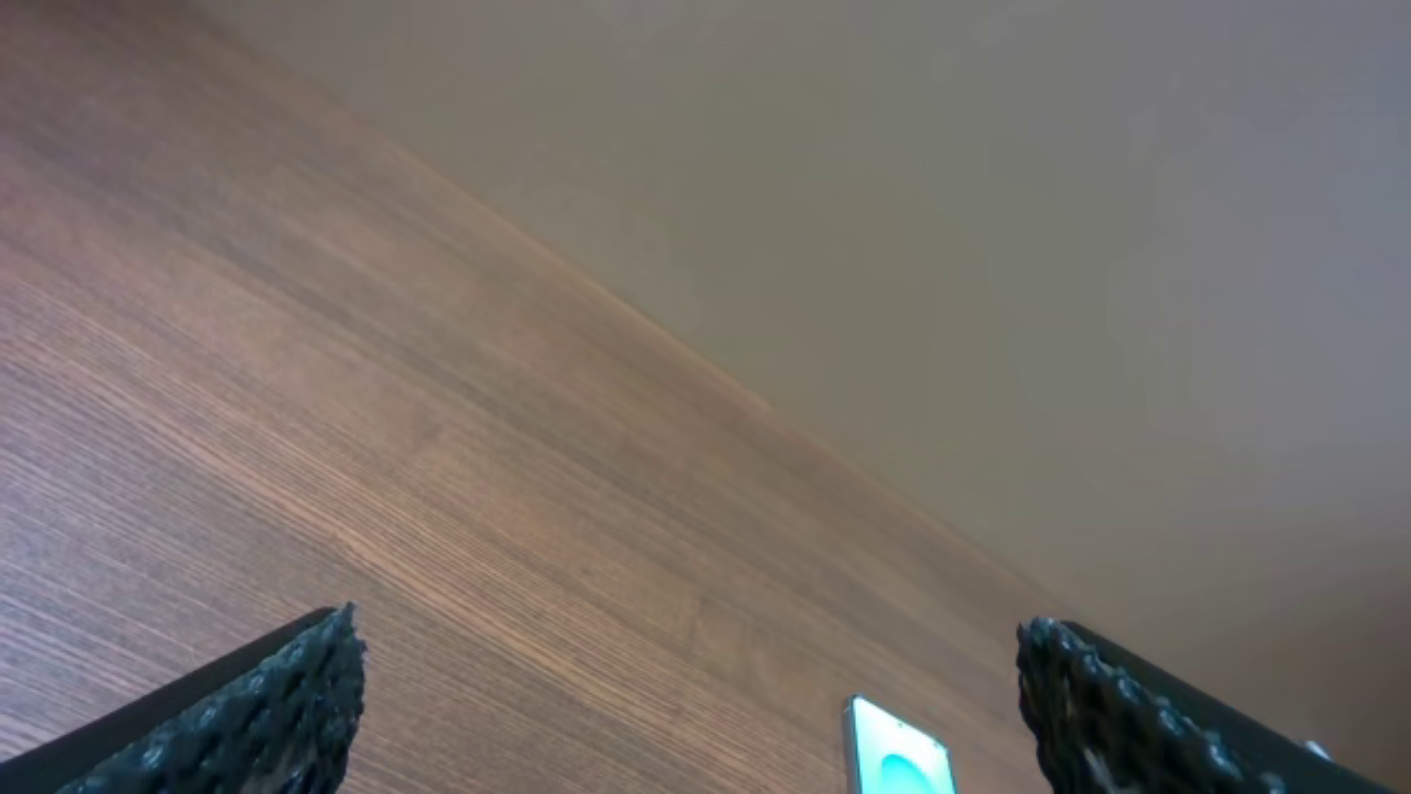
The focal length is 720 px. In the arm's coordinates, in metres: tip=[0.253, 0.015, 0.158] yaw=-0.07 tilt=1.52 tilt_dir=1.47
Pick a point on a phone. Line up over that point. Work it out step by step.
Phone: pixel (898, 759)
Where the gripper would land: below the image
Error right in the image: about 0.237 m
Error up in the image: about 0.164 m
Image right, in the arm's axes = (cos(yaw), sin(yaw)) = (cos(-0.07), sin(-0.07)) = (0.998, -0.070)
Image up, in the arm's axes = (-sin(yaw), cos(yaw)) = (0.070, 0.998)
Move = error right * image right + error up * image up = 0.237 * (0.998, -0.070) + 0.164 * (0.070, 0.998) = (0.248, 0.147) m
New position = tip + move = (0.253, 0.015) + (0.248, 0.147) = (0.501, 0.162) m
Length of the move = sqrt(0.248^2 + 0.147^2) = 0.288 m
Lined up to begin with (within 0.02 m)? 0.288 >= 0.02, so no
